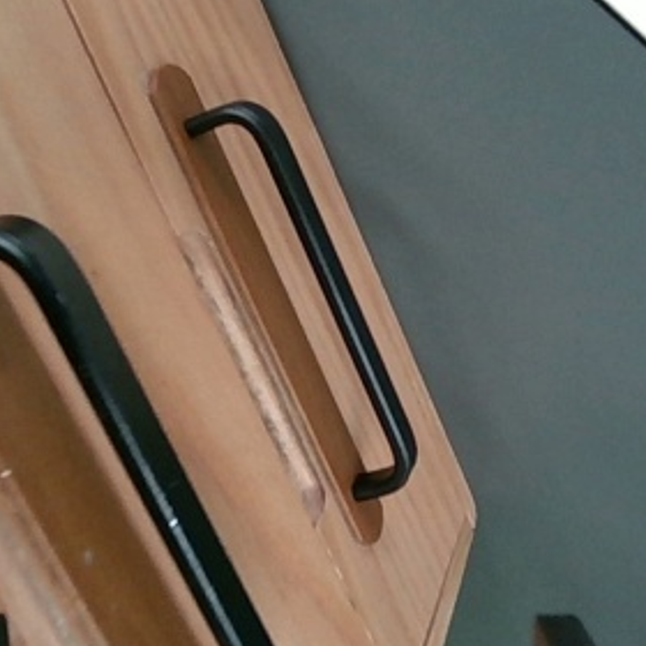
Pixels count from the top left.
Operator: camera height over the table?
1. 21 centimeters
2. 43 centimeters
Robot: 2. 43 centimeters
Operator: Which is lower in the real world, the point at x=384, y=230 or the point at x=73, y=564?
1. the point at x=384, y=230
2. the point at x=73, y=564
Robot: 1. the point at x=384, y=230
